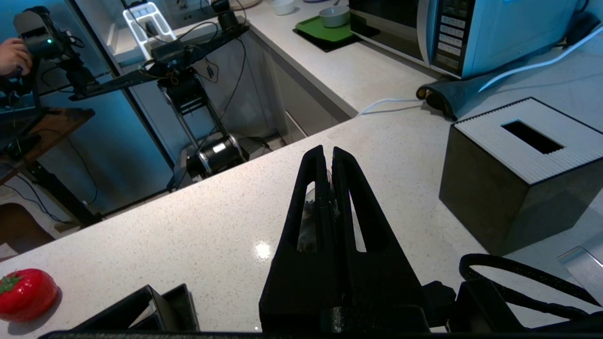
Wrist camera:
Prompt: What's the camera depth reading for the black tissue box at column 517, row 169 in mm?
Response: 340

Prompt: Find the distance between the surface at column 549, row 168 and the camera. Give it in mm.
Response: 334

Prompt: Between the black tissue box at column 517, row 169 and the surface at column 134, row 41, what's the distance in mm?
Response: 1769

